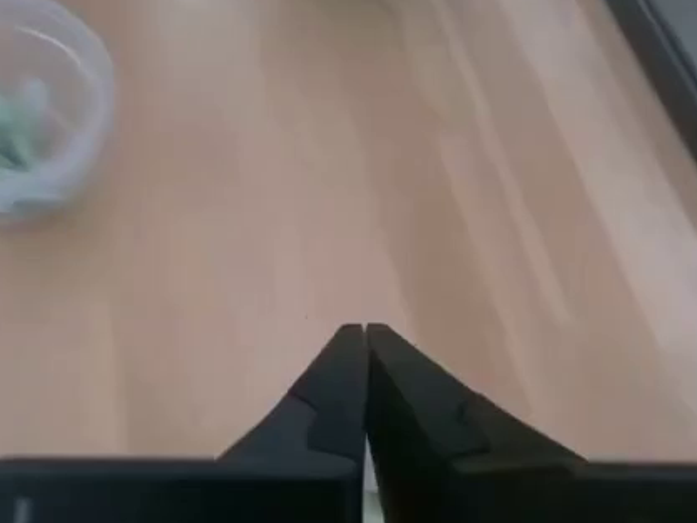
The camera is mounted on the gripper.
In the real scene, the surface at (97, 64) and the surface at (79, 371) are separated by 12.9 cm, point to point.
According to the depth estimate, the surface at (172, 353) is 23.2 cm from the camera.
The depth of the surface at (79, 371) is 21.7 cm.
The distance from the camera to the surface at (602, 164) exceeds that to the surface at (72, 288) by 13.4 cm.
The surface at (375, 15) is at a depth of 36.3 cm.
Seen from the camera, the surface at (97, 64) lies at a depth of 22.2 cm.
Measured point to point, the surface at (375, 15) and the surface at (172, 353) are 25.9 cm apart.
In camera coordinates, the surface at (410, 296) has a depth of 28.0 cm.
